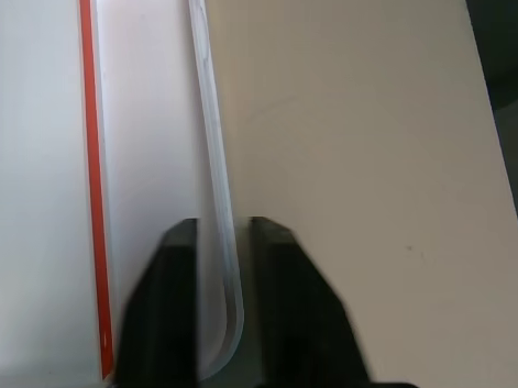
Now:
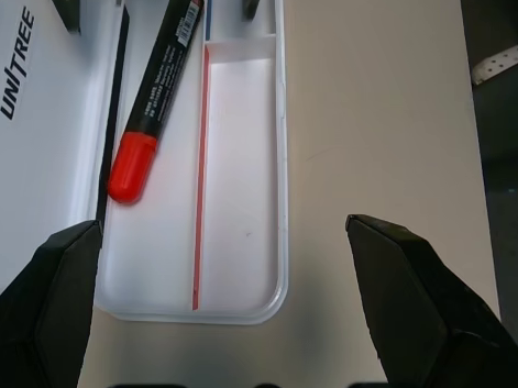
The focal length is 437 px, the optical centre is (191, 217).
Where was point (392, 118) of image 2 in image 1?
[359, 45]
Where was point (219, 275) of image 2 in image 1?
hidden
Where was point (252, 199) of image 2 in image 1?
[176, 188]
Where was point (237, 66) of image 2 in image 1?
out of view
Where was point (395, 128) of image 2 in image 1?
[366, 59]
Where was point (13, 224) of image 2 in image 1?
out of view
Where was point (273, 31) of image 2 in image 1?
out of view
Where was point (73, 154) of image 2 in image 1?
out of view
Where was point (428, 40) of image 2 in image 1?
out of view
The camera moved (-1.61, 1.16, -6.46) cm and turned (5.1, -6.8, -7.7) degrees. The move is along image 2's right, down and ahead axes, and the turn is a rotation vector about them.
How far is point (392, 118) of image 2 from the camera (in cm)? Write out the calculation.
In image 1: (359, 45)
Lens distortion: small
Corrected for the turn = (359, 45) rotated by (-5.1, 6.8, 7.7) degrees = (436, 108)
Disparity in x = 436 - 392 = 44 px
Pixels from centre = 436 - 191 = 245 px
Depth = (focal length · move right - pixels from centre · move ahead) / disparity = (437 · (-1.61) - 245 · (-6.46)) / 44 = (-703.57 - (-1582.7)) / 44 = 879.13 / 44 = 20.0 cm
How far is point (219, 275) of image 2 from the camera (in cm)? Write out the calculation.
In image 1: hidden, so can't triangulate
Estimated depth ≈ 18.9 cm
